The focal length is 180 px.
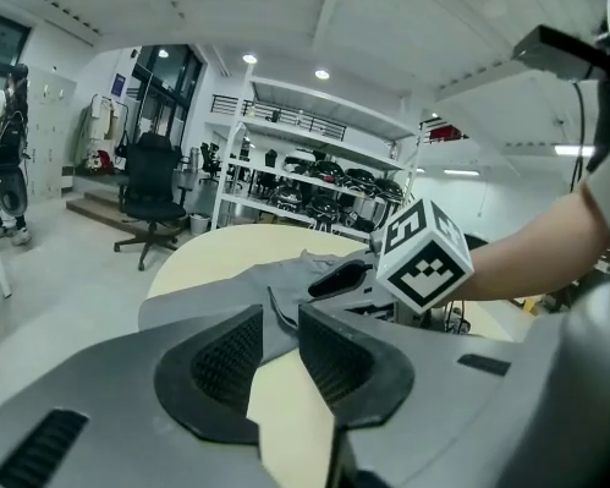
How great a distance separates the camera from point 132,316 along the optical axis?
0.830 metres

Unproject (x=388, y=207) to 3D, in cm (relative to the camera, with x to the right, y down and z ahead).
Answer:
(87.8, -36.8, 186.2)

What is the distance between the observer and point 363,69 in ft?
5.947

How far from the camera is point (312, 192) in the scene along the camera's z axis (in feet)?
7.113

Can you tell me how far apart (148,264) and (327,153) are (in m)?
2.361

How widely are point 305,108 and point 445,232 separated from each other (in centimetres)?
235.4

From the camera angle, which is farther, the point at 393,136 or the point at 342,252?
the point at 393,136

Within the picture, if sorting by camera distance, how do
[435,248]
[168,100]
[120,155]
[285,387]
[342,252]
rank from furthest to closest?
[168,100]
[120,155]
[342,252]
[285,387]
[435,248]

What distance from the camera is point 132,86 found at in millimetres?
2230

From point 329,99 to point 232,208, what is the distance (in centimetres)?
174.8

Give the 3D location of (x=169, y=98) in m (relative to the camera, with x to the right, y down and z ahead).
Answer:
(-4.012, -4.331, 3.634)

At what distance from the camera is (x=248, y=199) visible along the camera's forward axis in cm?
176.5

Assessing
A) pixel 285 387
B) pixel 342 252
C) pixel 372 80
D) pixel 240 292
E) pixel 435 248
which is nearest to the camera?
pixel 435 248

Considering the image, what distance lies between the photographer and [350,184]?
5.754ft

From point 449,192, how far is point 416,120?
155.62 inches

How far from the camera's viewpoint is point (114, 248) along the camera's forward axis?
120.9 cm

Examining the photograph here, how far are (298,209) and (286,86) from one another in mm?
1241

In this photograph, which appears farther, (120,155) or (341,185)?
(120,155)

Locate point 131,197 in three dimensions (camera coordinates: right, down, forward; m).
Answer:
(-1.615, -0.396, 1.254)

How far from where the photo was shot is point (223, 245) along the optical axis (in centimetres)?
51.7

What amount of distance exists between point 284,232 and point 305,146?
69.45 inches

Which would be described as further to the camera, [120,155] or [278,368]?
[120,155]

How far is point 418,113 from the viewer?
6.470 ft
